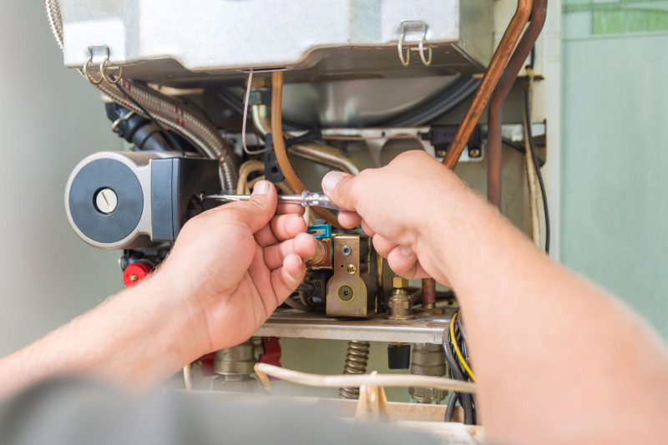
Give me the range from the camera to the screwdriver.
about 993 millimeters
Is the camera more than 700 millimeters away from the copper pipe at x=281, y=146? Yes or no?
yes
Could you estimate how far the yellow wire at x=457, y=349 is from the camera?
about 880 millimeters
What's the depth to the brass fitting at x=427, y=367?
about 1026 millimeters
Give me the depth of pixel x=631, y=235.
about 1152 millimeters
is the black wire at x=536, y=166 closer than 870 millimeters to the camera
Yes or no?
no
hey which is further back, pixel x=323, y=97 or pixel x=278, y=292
pixel x=323, y=97
